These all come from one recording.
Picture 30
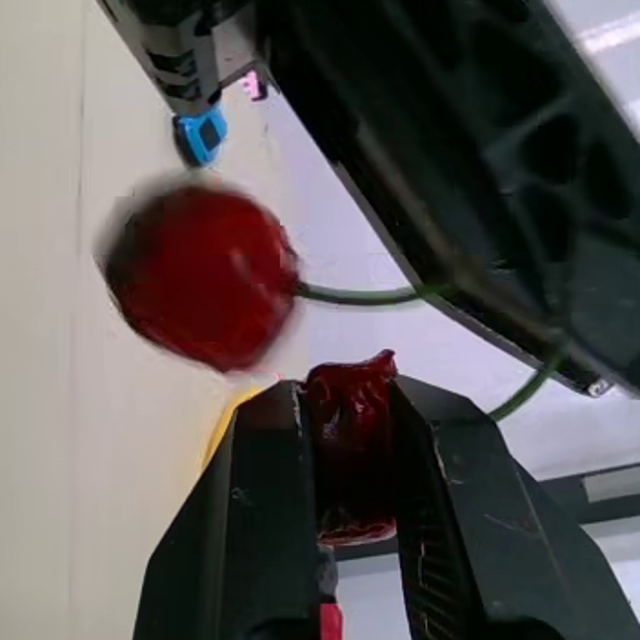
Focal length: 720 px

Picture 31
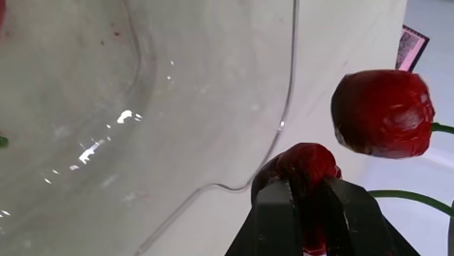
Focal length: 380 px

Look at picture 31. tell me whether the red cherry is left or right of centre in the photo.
right
